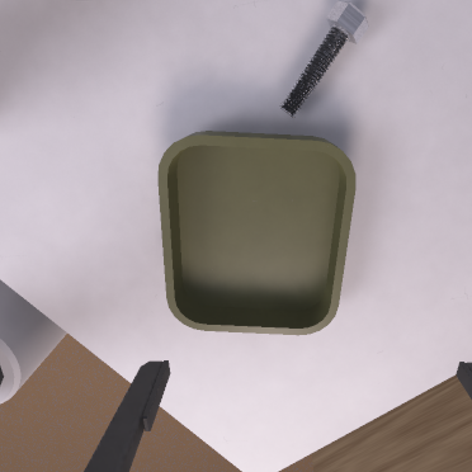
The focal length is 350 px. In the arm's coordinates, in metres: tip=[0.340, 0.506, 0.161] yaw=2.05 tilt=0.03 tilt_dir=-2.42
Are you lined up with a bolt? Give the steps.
Bolt: pixel (341, 31)
Where the gripper would land: (286, 190)
Gap right in the image ≈ 0.027 m
Gap up in the image ≈ 0.089 m
Image right, in the arm's axes = (cos(yaw), sin(yaw)) = (cos(2.05), sin(2.05)) = (-0.461, 0.887)
Image up, in the arm's axes = (-sin(yaw), cos(yaw)) = (-0.887, -0.461)
Move = gap right · image right + gap up · image up = 0.027 · (-0.461, 0.887) + 0.089 · (-0.887, -0.461) = (-0.091, -0.017) m
Goal = tip + move = (0.340, 0.506) + (-0.091, -0.017) = (0.249, 0.489) m
Distance to move = √((-0.091)² + (-0.017)²) = 0.093 m
Lined up (within 0.02 m)? 0.093 ≥ 0.02, so no
